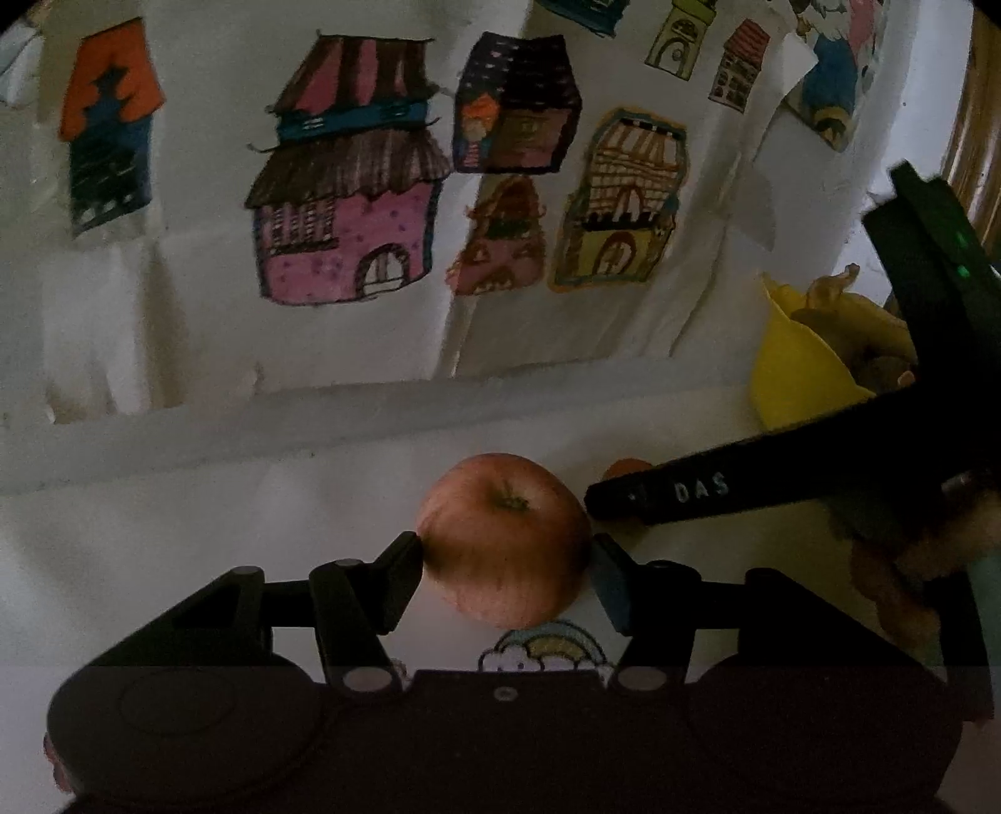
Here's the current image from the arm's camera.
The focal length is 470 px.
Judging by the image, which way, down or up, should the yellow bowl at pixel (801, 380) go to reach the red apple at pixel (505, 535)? down
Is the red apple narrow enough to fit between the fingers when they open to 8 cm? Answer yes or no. Yes.
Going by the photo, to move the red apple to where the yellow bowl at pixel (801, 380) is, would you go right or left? right
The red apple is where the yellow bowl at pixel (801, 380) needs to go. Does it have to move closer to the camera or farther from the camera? closer
